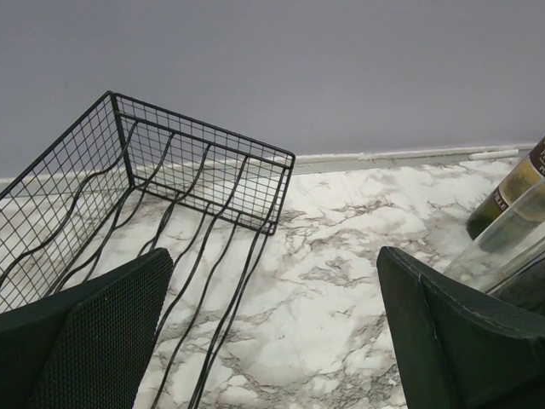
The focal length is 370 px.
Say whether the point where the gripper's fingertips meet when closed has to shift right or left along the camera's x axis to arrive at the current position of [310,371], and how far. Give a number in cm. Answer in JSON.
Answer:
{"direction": "right", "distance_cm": 3.9}

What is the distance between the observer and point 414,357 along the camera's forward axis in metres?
0.109

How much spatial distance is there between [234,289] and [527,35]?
0.530m

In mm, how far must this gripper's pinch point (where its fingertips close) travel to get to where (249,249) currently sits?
313

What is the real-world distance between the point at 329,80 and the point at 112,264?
1.144 feet

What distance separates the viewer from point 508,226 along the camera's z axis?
1.207 feet

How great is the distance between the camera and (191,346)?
0.376 m

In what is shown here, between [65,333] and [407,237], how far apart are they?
0.496 metres

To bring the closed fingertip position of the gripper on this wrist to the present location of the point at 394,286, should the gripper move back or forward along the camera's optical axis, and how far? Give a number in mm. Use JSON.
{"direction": "back", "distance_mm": 21}

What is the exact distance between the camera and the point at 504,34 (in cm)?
48.9

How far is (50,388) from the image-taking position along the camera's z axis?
0.241 ft

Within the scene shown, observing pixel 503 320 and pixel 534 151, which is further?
pixel 534 151

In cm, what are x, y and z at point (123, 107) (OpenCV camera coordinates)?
(-17.1, -11.1, 43.2)

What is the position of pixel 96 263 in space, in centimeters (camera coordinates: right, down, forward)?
(-19.5, 6.6, 41.8)

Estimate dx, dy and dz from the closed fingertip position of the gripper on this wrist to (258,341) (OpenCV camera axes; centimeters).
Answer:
(-1.5, 12.5, 24.1)

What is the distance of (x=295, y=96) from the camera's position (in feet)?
1.605

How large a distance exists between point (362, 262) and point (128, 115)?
0.329m

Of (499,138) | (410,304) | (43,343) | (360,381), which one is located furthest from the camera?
(499,138)

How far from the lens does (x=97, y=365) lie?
0.091 m

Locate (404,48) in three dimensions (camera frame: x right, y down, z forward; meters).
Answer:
(0.171, -0.201, 0.469)

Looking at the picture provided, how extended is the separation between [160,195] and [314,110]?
24.0 centimetres

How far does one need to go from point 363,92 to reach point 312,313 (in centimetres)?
30.7

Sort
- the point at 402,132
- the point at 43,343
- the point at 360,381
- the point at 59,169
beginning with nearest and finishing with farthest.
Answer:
the point at 43,343
the point at 360,381
the point at 59,169
the point at 402,132

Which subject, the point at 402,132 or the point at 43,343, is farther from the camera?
the point at 402,132

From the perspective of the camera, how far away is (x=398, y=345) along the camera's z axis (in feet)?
0.408

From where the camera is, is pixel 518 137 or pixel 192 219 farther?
pixel 518 137

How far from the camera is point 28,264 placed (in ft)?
1.335
